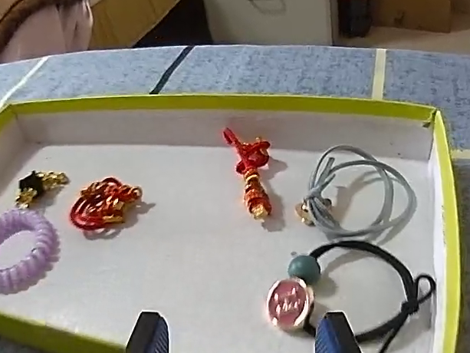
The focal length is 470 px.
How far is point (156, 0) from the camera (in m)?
1.134
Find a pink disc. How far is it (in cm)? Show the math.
Location: (290, 301)
Endpoints: (279, 327), (299, 278)
Apparent size = √((299 - 279)² + (327 - 278)²) = 53 px
Physical size ≈ 2.1 cm
Depth = focal length · physical size / apparent size = 470 · 2.1 / 53 = 18.6 cm
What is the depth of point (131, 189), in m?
0.241
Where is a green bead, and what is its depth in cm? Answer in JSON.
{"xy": [303, 266], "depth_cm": 18.8}
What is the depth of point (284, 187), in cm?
23.8
